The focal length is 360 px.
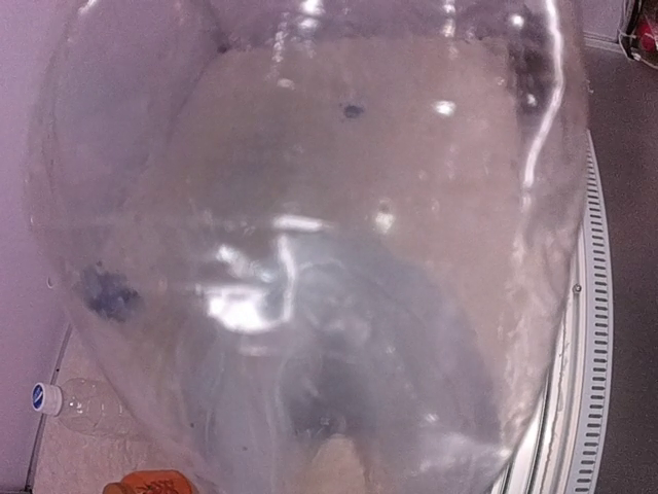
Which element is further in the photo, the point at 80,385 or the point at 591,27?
the point at 591,27

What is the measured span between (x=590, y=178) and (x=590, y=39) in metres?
0.422

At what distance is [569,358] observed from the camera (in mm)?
341

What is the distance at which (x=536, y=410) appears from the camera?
329 mm

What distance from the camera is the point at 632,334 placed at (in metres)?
0.326

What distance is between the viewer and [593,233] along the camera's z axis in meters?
0.395

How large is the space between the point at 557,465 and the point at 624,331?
7.02 inches

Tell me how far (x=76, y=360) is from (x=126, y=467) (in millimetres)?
220

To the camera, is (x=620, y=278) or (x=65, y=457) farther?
(x=65, y=457)

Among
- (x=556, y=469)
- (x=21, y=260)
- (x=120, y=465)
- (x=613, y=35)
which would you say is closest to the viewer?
(x=556, y=469)

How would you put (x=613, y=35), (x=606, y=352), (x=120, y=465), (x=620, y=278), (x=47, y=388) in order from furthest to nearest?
(x=613, y=35), (x=120, y=465), (x=620, y=278), (x=606, y=352), (x=47, y=388)

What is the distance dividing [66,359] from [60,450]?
0.168m

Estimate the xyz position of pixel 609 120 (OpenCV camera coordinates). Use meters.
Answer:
(0.474, -0.215, 0.464)

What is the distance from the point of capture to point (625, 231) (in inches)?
15.05

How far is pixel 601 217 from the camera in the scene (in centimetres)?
40.1

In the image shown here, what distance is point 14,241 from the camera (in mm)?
453

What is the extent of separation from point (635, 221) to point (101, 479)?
0.876 metres

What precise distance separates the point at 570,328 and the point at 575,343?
0.061 ft

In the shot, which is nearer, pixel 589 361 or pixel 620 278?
pixel 589 361

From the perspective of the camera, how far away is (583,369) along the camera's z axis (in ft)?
1.082

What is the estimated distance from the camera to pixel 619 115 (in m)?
0.462

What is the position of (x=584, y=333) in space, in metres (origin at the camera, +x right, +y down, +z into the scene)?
(0.299, 0.101, 0.347)

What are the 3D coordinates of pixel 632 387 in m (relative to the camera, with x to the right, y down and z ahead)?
(0.355, 0.164, 0.299)
